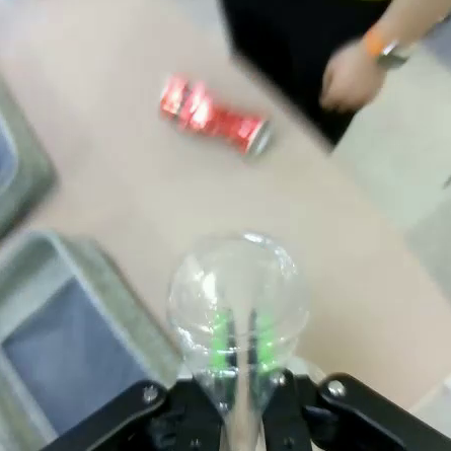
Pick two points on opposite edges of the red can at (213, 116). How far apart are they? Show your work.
Actual size ≈ 12.9 cm
Edge pixels: (163, 91), (267, 143)
Size in the image = √((267 − 163)² + (143 − 91)²) = 116 px
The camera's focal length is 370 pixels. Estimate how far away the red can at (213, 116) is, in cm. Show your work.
Distance from the camera = focal length × actual size ÷ size in the image = 370 × 12.9 ÷ 116 = 41.1 cm
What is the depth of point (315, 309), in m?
0.372
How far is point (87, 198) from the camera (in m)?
0.429
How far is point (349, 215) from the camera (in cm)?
38.5
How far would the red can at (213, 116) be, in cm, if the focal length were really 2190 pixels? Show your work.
Distance from the camera = focal length × actual size ÷ size in the image = 2190 × 12.9 ÷ 116 = 243.5 cm
